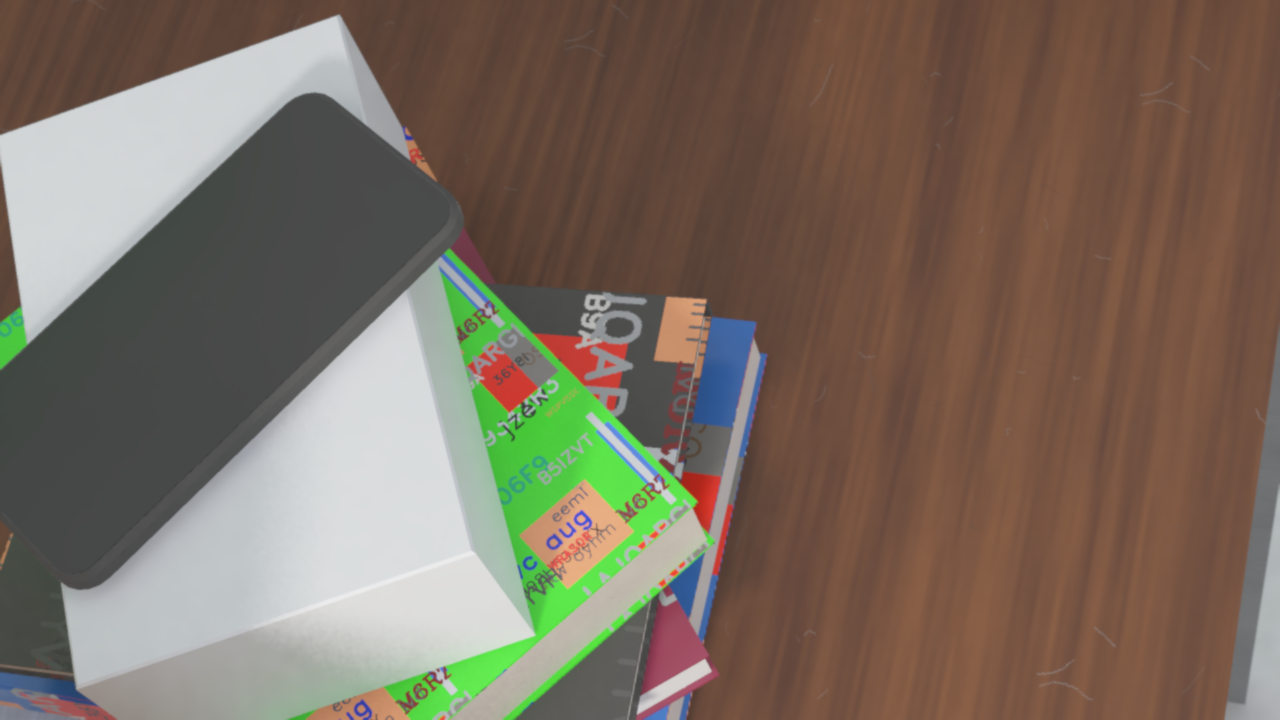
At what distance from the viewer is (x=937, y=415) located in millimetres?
687

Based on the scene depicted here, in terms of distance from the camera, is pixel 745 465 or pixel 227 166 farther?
pixel 745 465

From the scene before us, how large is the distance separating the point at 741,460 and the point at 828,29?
173 millimetres

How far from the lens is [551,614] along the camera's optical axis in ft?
1.932

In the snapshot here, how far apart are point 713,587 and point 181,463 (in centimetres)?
19.3

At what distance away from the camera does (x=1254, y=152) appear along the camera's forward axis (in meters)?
0.707

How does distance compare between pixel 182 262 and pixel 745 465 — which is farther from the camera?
pixel 745 465

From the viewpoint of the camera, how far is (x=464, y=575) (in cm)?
54.2

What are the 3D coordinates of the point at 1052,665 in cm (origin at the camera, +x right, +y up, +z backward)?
(12.5, -9.3, -64.2)

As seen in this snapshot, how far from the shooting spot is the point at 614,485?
60.3 centimetres

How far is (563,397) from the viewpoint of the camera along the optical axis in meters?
0.619

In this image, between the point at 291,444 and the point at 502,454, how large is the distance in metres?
0.078

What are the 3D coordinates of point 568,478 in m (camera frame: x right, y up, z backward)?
(-0.021, -0.034, -0.607)

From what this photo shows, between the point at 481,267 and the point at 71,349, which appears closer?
the point at 71,349

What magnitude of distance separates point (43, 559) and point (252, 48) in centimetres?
16.6

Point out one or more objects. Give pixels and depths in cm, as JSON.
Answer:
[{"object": "phone", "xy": [208, 333], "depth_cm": 56.8}]

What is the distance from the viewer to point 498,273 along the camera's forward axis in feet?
2.448

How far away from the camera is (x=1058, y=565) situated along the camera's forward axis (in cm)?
65.6
